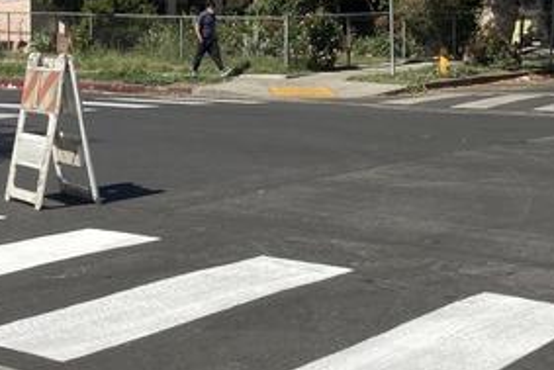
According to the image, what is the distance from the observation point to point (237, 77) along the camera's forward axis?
26282mm

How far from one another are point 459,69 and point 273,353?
73.4ft

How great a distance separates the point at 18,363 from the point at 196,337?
92 centimetres

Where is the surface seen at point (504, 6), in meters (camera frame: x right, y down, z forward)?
(5.76, -4.52, 30.42)

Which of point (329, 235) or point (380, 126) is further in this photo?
point (380, 126)

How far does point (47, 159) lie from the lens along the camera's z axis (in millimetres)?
9749

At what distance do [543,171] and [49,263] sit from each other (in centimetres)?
589

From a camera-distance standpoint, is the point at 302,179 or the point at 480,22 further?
the point at 480,22

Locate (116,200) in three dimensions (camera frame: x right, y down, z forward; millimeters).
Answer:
(-1339, 129, 10040)

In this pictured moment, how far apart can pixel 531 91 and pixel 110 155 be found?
43.0ft

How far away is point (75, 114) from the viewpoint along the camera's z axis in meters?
9.92

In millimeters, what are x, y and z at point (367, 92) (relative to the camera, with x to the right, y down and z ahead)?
(1784, -1827, 23824)

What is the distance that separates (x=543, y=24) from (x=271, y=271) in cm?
3366

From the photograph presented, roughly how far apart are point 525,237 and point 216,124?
8.15 metres

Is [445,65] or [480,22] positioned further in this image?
[480,22]

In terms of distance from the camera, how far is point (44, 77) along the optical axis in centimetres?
999

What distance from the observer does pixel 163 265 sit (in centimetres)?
764

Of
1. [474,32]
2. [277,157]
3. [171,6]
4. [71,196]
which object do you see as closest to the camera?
[71,196]

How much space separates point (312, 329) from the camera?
621 centimetres

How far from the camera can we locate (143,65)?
91.0ft

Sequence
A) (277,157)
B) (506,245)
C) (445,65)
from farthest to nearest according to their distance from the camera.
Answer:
1. (445,65)
2. (277,157)
3. (506,245)

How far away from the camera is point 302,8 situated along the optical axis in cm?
3269

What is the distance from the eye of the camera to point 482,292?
22.9ft
